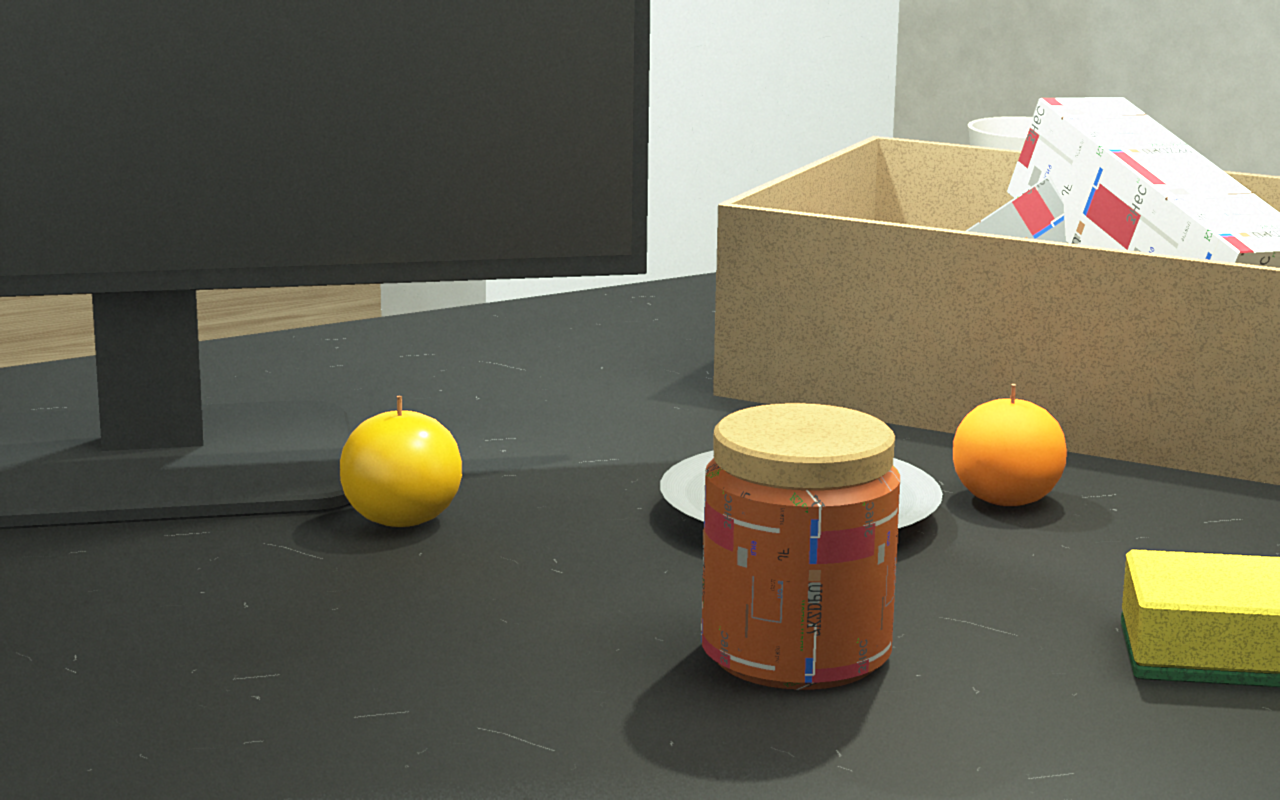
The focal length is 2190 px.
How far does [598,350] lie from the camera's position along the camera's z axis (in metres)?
1.443

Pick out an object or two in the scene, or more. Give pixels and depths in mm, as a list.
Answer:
- box (1141, 186): 1286 mm

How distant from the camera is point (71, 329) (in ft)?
13.785

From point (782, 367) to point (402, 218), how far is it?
267 millimetres

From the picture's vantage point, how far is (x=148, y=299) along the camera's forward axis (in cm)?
118.4

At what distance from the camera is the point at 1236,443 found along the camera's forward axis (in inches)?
47.62

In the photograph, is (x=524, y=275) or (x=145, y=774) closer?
(x=145, y=774)

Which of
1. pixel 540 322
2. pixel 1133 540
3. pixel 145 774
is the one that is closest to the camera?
pixel 145 774

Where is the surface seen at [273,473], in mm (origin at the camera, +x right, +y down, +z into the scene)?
(-196, 39, 1172)

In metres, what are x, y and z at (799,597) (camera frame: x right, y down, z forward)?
(0.067, 0.083, 0.924)

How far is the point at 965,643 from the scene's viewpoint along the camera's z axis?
993mm

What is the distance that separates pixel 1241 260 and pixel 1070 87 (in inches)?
127.72

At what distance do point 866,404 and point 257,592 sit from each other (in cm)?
42.3

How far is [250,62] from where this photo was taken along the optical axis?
1.148 metres

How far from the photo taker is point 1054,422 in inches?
45.45

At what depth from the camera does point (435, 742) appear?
2.922 feet

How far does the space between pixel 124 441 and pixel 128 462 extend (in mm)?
23

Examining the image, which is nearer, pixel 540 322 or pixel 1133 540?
pixel 1133 540
